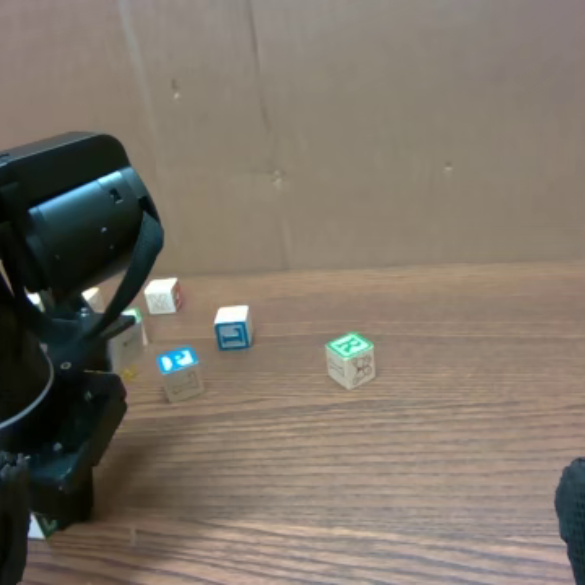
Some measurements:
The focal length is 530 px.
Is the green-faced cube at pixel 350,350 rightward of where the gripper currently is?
Yes
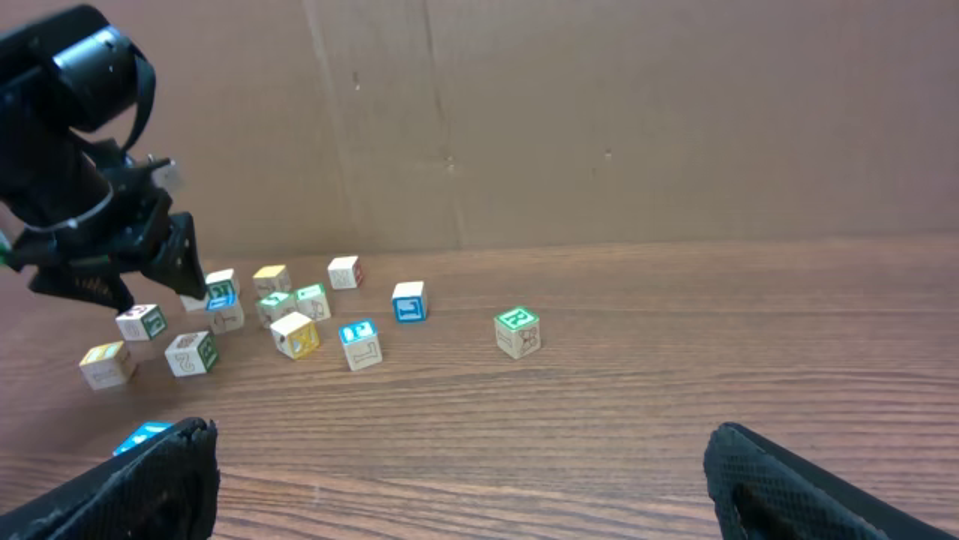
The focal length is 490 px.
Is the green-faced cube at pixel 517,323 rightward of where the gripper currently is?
Yes
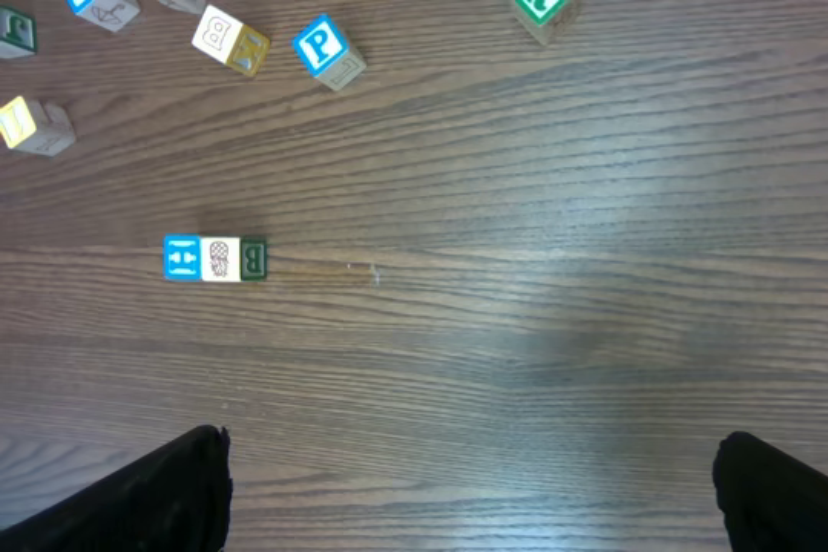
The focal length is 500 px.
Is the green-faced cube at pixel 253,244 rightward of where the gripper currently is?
No
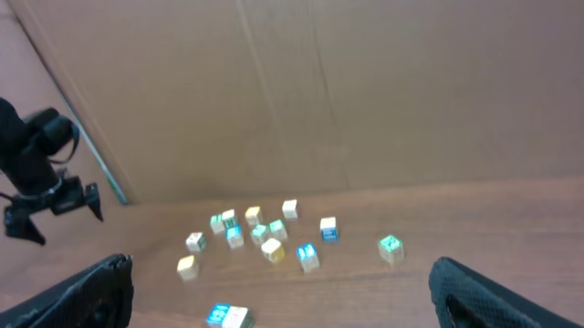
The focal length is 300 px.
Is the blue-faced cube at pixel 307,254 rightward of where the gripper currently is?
Yes
